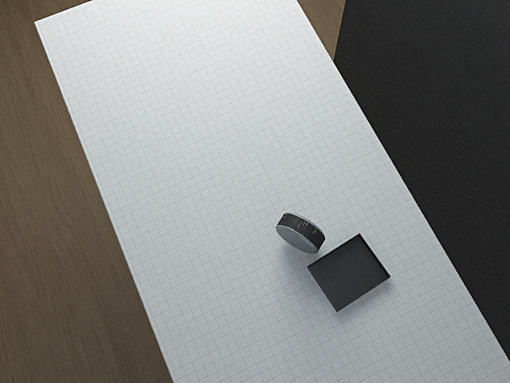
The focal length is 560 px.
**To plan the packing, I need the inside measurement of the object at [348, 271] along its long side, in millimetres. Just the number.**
109

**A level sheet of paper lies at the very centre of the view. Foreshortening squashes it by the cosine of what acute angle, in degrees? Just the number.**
20

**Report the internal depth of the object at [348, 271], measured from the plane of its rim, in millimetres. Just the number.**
11

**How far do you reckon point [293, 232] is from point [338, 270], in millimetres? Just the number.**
125

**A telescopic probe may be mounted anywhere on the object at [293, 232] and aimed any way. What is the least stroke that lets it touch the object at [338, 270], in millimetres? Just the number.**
14

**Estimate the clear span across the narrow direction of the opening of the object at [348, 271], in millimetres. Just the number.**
90

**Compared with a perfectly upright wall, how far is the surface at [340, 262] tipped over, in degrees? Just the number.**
90

